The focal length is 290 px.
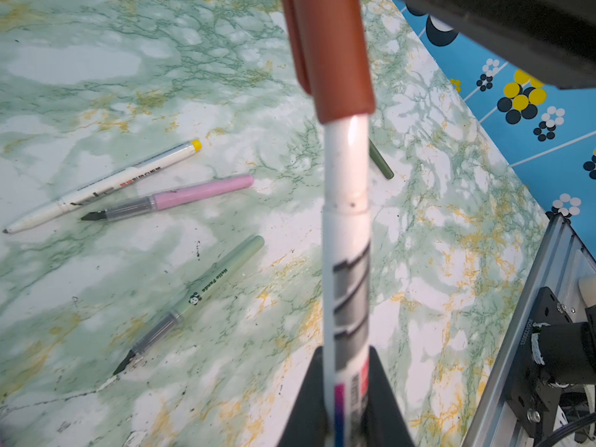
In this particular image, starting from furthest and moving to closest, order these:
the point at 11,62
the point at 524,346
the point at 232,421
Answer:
the point at 524,346
the point at 11,62
the point at 232,421

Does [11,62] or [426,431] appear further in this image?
[426,431]

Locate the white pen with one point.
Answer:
[345, 169]

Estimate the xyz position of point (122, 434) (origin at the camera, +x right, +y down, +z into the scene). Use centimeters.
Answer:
(-9.9, 11.3, 19.6)

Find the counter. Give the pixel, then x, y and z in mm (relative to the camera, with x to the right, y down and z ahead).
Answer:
[45, 66], at (-193, -115, 247)

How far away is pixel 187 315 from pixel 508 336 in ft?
1.22

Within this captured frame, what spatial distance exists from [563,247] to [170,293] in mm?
631

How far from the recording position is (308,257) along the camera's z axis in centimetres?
27.9

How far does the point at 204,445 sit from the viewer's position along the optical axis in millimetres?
208

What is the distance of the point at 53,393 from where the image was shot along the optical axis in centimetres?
19.2

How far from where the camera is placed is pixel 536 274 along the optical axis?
413 millimetres

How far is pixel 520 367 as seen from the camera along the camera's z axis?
0.32 m

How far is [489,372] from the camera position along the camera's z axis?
31.6 cm

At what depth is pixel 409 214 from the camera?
35.3 cm

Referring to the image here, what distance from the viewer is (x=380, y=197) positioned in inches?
13.46

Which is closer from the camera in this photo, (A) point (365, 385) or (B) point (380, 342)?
(A) point (365, 385)

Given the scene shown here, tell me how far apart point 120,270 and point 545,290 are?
523 mm

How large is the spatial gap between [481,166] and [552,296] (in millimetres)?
218

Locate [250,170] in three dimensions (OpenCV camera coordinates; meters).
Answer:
(-0.043, -0.050, 0.286)
